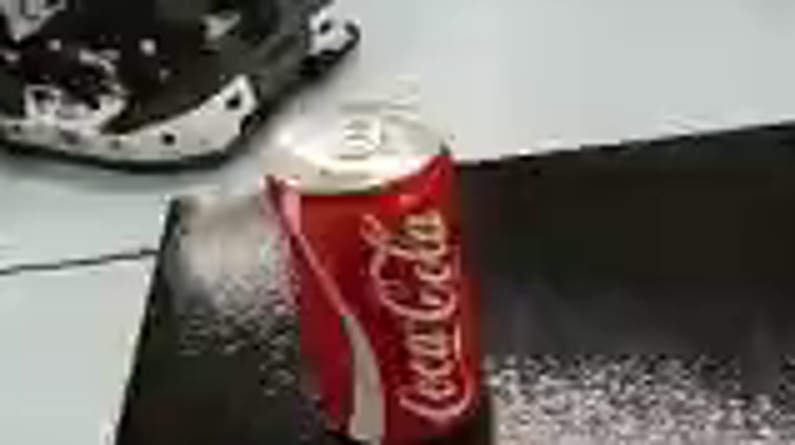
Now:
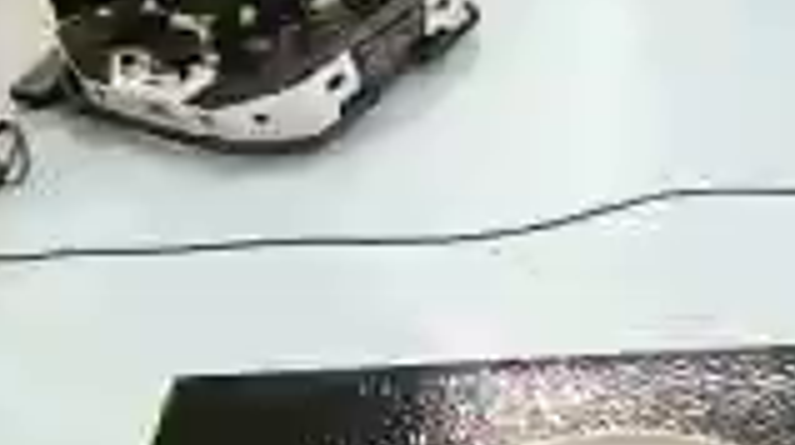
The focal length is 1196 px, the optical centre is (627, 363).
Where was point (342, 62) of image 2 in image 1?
[238, 85]
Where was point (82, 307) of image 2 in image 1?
[21, 316]
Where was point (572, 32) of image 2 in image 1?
[448, 43]
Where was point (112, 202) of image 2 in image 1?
[36, 224]
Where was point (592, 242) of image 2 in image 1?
hidden
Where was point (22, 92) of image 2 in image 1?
out of view
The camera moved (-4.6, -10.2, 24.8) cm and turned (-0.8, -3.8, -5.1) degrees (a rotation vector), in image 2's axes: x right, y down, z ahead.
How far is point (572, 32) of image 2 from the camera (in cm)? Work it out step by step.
Match in image 1: (448, 43)
Lens distortion: small
With the camera's turn undone = (448, 43) rotated by (0.8, 3.8, 5.1) degrees = (557, 16)
Shift in y = 16 - 32 = -16 px
Pixels from centre = 16 - 363 = -347 px
Depth = (focal length × move down - pixels from centre × move ahead) / shift = (1196 × (-10.2) - (-347) × 24.8) / (-16) = (-12199.2 - (-8605.6)) / (-16) = -3593.6 / (-16) = 224.6 cm
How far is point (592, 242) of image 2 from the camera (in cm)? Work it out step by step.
Match in image 1: hidden, so can't triangulate
Depth ≈ 173.6 cm
